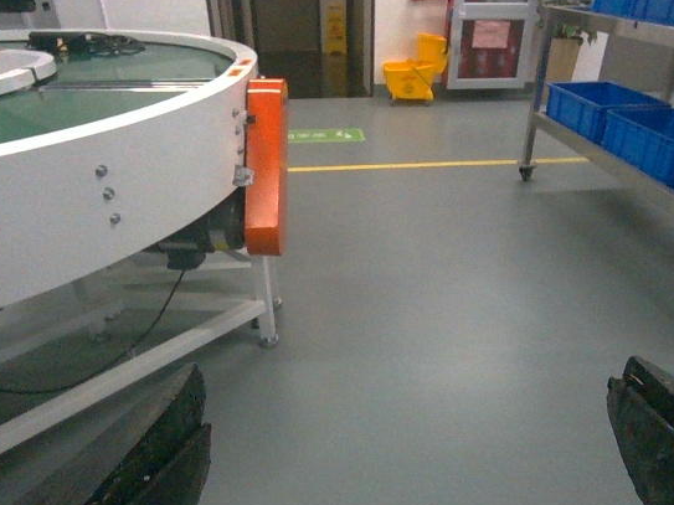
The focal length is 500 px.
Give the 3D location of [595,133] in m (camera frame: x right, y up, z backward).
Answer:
(1.109, 0.514, -2.090)

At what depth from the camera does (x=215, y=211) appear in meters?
1.217

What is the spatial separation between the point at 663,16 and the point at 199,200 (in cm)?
183.8

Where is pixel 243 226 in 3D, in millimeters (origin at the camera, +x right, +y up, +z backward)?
(-222, 62, -1229)

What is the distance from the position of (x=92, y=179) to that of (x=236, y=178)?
0.376 metres

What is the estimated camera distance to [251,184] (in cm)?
121.3

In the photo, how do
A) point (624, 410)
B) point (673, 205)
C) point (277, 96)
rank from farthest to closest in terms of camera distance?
point (673, 205) → point (277, 96) → point (624, 410)

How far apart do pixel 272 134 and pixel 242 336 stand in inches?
28.54

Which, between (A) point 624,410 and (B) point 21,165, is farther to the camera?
(B) point 21,165

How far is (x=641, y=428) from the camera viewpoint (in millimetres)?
87

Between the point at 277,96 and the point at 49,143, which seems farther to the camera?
the point at 277,96

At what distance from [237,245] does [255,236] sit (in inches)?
2.39

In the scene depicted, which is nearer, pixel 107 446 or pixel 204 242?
pixel 107 446

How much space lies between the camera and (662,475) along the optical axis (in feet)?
0.270

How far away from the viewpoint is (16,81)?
124.5 centimetres

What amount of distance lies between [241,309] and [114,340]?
40.3 centimetres

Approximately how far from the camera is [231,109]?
3.648 feet

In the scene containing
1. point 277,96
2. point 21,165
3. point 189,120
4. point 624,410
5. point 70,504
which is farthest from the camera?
point 277,96

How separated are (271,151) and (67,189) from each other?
0.490 m

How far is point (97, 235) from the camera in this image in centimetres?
87.6

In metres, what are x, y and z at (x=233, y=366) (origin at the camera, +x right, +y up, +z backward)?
(-0.305, -0.342, -1.524)

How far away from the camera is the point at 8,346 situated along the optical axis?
4.618ft

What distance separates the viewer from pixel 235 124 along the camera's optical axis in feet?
3.735
